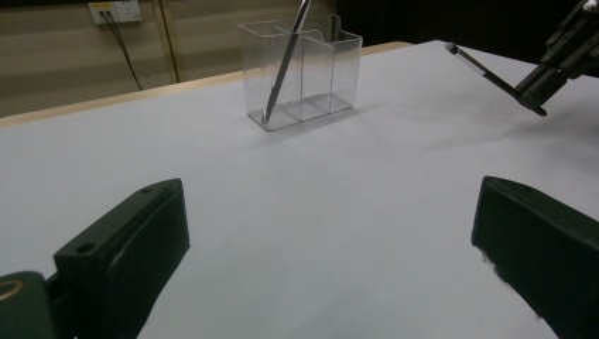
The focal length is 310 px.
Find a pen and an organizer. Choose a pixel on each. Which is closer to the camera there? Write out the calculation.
Pen: at (298, 24), depth ≈ 29.4 cm
Organizer: at (317, 95), depth ≈ 34.5 cm
Compare the depths: 29.4 < 34.5
Closer: pen
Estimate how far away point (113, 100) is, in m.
0.458
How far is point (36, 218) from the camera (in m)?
0.230
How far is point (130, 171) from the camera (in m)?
0.277
